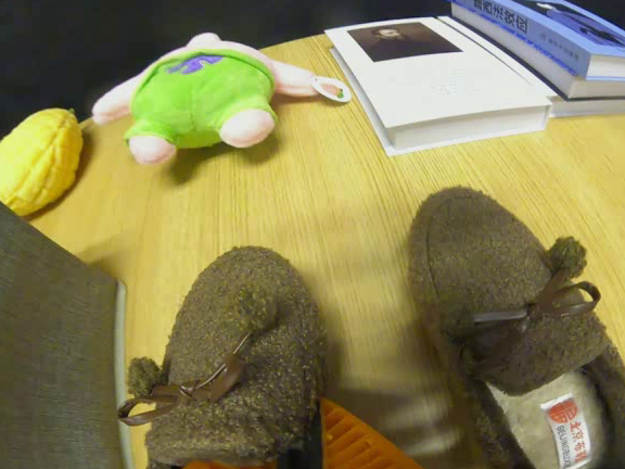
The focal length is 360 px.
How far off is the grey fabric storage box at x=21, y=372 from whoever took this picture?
5.2 inches
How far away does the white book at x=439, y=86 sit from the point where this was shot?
11.4 inches
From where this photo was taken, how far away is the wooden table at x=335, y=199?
11.2 inches
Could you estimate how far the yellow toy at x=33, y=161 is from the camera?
12.8 inches
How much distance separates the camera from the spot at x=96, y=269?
9.6 inches
